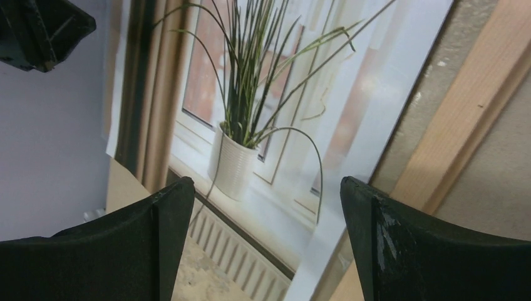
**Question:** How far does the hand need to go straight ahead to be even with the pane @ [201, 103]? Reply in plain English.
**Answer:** 9.0 cm from the fingertips.

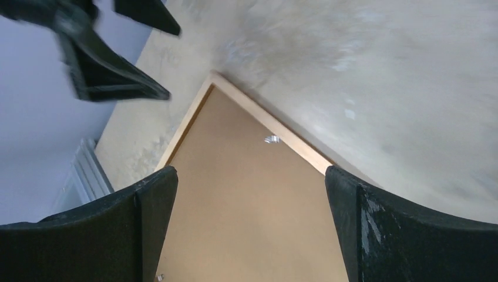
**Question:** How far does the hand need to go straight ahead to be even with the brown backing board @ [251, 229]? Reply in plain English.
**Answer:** 3.5 cm from the fingertips.

